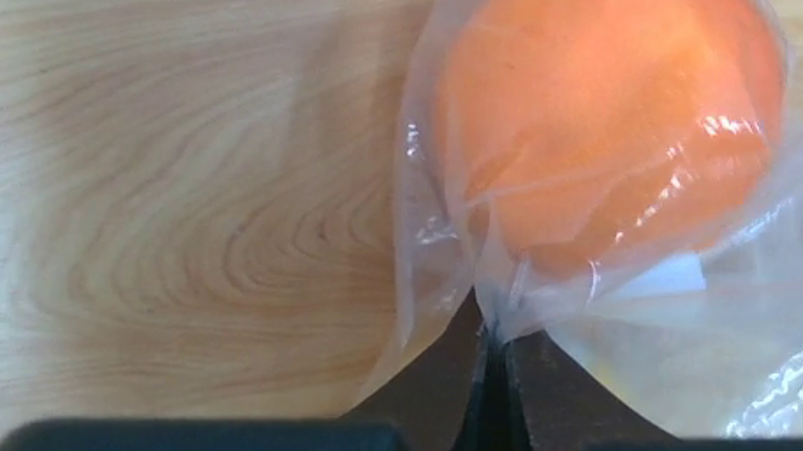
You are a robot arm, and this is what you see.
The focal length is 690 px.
1. What's the approach distance from the fingertips to the zip-top bag at <789, 300>? In cm, please.
7.1
2. Does reaching the zip-top bag at <789, 300> mean moving the hand left or right?
right
